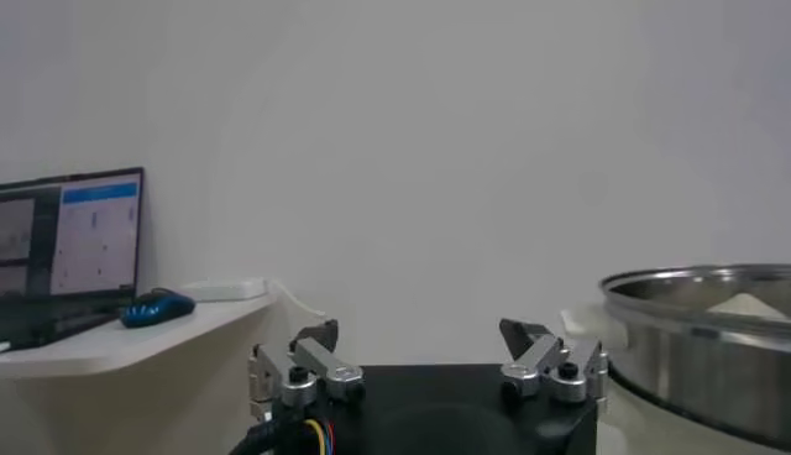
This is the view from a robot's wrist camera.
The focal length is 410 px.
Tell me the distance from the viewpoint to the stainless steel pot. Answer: The scene depth at the stainless steel pot is 23.4cm.
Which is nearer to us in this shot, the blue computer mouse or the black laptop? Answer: Of the blue computer mouse and the black laptop, the lower depth value goes to the blue computer mouse.
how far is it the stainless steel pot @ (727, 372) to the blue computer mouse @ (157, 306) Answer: The Euclidean distance from the stainless steel pot @ (727, 372) to the blue computer mouse @ (157, 306) measures 54.4cm.
